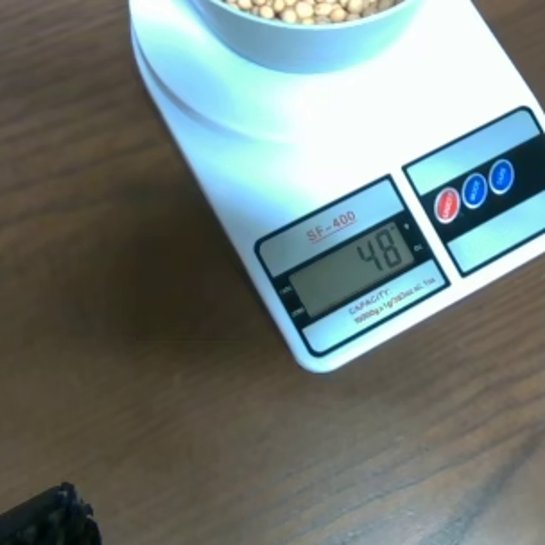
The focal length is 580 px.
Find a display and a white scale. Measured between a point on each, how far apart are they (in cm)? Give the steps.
Display: pixel (375, 257), depth ≈ 24.9 cm
White scale: pixel (384, 171), depth ≈ 25.2 cm
Difference across the image ≈ 3.8 cm
Depth difference = 25.2 − 24.9 = 0.3 cm
Distance = √(difference across the image² + depth difference²) = √(3.8² + 0.3²) = 3.8 cm
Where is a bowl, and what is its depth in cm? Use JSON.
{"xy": [296, 47], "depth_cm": 20.7}
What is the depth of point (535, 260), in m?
0.273
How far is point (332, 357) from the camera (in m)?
0.243
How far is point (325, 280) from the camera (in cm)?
24.5
